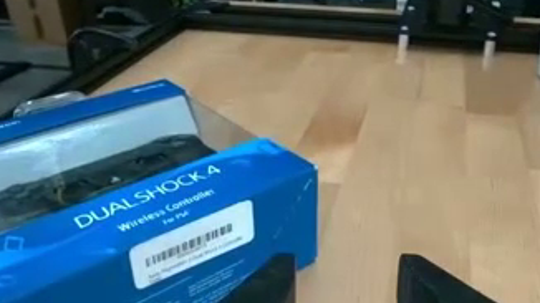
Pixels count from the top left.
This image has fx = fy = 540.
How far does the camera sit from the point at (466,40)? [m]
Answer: 0.68 m
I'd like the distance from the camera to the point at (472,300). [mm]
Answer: 80 mm
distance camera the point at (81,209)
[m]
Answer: 0.27 m
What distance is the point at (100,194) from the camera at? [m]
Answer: 0.30 m
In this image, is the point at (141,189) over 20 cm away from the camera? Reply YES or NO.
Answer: YES
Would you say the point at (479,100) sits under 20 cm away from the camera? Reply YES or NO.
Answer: NO
